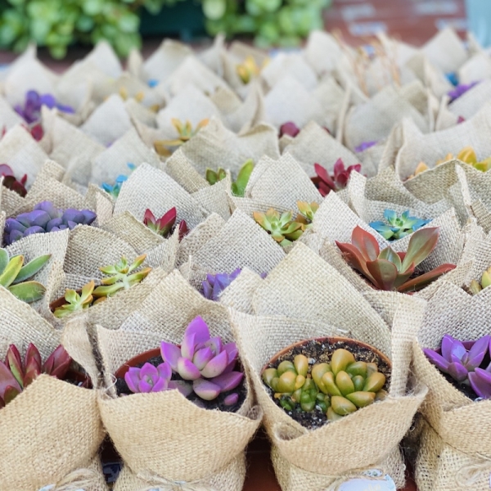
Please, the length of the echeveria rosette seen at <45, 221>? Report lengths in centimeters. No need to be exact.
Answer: 6 centimeters.
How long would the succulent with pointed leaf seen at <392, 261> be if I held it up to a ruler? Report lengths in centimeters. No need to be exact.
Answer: 7 centimeters.
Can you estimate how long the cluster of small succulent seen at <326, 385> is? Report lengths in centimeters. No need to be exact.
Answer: 7 centimeters.
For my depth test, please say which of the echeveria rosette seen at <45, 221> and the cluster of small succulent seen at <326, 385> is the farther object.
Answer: The echeveria rosette.
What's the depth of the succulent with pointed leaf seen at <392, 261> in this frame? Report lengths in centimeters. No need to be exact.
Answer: 66 centimeters.
